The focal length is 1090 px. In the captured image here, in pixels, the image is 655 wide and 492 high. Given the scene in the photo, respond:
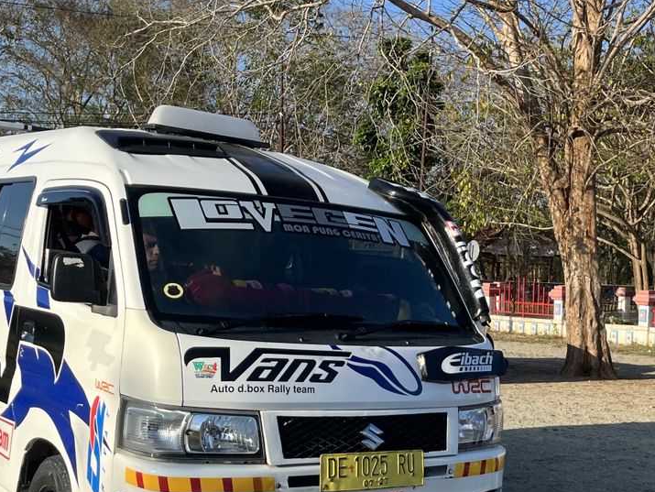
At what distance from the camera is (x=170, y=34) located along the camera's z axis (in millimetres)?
14239

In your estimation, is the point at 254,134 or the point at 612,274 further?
the point at 612,274

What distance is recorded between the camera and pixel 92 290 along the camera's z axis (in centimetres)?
498

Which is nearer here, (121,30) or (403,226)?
(403,226)

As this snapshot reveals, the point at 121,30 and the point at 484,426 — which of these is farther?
the point at 121,30

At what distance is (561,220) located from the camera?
53.0 feet

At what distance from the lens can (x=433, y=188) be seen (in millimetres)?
23843

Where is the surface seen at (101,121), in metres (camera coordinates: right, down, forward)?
(-7.90, -4.38, 40.12)

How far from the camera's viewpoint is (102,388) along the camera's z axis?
4801 millimetres

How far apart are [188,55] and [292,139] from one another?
530 cm

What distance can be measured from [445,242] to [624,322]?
66.9ft

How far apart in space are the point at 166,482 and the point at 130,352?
0.57 metres

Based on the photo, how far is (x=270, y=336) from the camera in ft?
15.7

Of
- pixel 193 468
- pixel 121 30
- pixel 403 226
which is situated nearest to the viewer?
pixel 193 468

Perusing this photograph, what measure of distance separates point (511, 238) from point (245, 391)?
2995cm

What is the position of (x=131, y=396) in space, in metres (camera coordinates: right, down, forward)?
(-0.80, 0.62, 4.64)

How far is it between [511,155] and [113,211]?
1286 centimetres

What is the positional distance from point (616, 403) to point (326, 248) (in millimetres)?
9086

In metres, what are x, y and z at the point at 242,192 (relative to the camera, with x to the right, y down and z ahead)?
(-0.41, -0.26, 5.48)

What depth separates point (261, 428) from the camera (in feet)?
14.9

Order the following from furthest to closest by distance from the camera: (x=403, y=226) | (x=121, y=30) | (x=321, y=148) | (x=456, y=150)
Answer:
(x=121, y=30)
(x=321, y=148)
(x=456, y=150)
(x=403, y=226)

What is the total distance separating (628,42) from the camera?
582 inches

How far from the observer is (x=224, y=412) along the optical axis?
14.9ft
